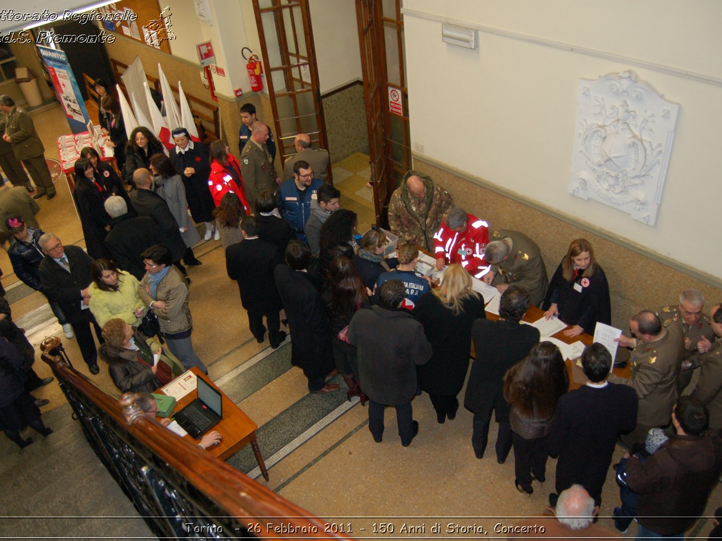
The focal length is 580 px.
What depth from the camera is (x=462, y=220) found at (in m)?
5.20

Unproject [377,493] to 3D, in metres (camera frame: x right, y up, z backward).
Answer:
(0.13, -1.74, -4.54)

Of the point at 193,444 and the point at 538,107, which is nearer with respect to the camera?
the point at 193,444

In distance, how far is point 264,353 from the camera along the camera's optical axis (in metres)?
6.01

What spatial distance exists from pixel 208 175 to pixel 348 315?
11.9 ft

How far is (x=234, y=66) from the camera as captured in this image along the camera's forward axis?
8.33 metres

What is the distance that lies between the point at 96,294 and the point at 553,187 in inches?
160

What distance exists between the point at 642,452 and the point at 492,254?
178 cm

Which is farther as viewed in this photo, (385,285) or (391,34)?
(391,34)

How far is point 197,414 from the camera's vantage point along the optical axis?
14.0ft

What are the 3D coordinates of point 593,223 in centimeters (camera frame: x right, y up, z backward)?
(197, 39, -493)

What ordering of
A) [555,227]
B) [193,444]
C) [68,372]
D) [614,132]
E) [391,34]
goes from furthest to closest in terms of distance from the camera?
[391,34] > [555,227] > [614,132] > [68,372] > [193,444]

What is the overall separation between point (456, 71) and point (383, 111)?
1565 millimetres

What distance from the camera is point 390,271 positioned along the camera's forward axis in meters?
4.96

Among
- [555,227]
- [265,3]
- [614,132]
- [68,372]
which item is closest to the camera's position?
[68,372]

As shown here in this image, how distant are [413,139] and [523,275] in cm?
218

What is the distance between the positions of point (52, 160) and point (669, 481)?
424 inches

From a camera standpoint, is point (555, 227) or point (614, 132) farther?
point (555, 227)

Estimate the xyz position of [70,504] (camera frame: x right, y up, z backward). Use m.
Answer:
(-1.85, -1.49, -3.73)

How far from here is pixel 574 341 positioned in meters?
4.56

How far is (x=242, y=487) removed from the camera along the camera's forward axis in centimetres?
178

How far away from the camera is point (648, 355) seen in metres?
3.87

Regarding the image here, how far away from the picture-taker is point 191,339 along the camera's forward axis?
245 inches
